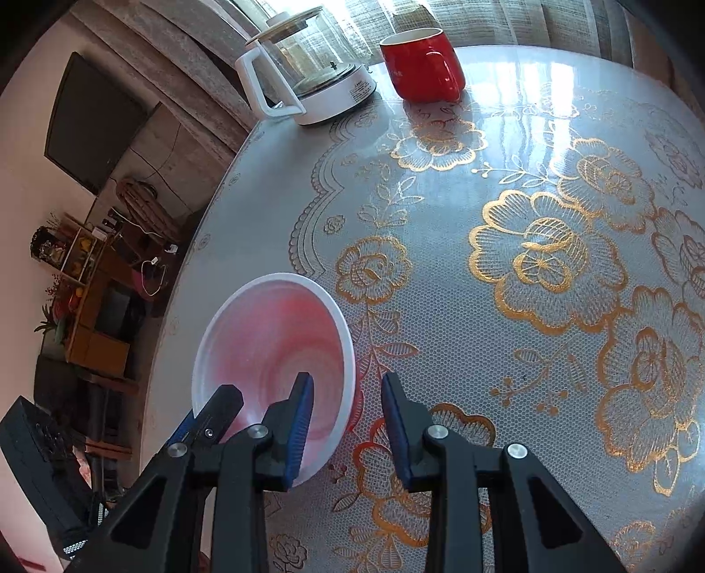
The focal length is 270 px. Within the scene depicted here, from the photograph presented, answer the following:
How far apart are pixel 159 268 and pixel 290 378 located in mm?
1729

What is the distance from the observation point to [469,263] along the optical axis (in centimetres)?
15.1

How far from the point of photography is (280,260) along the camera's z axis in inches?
8.88

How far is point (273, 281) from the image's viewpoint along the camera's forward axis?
14.1cm

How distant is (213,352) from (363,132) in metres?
0.266

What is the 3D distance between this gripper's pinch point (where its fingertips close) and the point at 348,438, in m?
0.042

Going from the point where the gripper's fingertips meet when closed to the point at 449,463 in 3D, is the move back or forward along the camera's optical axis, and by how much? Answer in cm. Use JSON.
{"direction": "back", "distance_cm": 6.7}

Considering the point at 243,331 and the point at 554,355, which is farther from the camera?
the point at 243,331

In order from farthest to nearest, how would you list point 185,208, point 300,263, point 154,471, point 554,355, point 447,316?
point 185,208 → point 300,263 → point 447,316 → point 554,355 → point 154,471

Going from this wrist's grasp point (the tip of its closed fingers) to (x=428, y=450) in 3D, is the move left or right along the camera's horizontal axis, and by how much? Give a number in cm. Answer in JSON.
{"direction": "right", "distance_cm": 2.4}

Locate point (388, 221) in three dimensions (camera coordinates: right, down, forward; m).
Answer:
(0.031, -0.063, 0.191)

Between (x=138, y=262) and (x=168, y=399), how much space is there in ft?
6.588

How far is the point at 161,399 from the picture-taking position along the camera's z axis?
9.44 inches

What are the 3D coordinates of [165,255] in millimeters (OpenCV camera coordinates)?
(-1145, -326, 1408)

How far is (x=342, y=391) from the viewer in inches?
6.03

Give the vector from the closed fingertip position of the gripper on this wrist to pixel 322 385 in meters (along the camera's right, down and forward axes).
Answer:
(-0.016, 0.011, 0.031)

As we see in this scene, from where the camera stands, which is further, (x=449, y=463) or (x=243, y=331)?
(x=243, y=331)

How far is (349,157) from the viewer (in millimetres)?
246

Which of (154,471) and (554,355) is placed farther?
(554,355)

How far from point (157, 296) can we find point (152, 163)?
788 millimetres

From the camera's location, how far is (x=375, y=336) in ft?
0.528

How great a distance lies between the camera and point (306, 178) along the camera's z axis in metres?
0.261

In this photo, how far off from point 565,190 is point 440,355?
0.154m

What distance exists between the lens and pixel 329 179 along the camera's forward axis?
24.3cm

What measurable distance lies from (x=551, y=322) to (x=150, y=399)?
1.277ft

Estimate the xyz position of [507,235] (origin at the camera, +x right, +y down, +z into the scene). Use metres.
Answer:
(0.102, -0.046, 0.146)

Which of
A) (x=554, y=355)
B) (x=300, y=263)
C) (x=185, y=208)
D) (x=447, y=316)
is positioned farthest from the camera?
(x=185, y=208)
